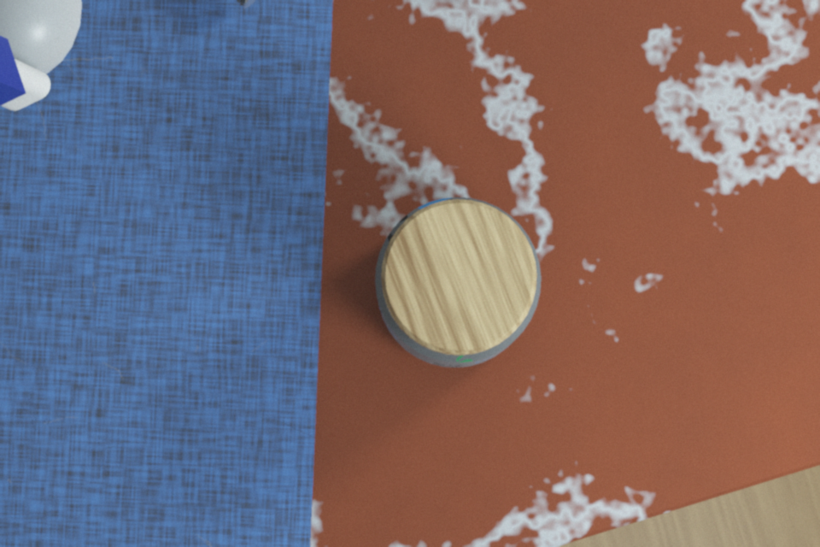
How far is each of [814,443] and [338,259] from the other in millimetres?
263

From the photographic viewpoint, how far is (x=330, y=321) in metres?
1.051

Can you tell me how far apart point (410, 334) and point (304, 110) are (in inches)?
6.47

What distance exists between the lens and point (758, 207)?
3.463ft

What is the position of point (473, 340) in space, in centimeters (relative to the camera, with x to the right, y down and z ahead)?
(3.0, 3.1, 95.2)

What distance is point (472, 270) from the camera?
3.133 feet

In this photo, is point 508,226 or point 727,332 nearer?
point 508,226

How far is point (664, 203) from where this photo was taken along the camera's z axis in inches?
41.56

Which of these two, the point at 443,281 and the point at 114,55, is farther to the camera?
the point at 114,55

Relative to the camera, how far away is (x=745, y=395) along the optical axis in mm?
1048

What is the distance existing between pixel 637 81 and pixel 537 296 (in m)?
0.153

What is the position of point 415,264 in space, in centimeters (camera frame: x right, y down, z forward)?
(0.3, -0.4, 95.5)

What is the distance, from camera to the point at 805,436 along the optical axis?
104.6 centimetres

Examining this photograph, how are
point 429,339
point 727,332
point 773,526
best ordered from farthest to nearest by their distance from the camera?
1. point 773,526
2. point 727,332
3. point 429,339

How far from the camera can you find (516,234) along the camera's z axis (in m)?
0.956

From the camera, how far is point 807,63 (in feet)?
3.483

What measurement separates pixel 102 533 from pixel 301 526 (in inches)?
4.03

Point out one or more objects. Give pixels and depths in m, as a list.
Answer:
- jar (457, 281): 0.954 m
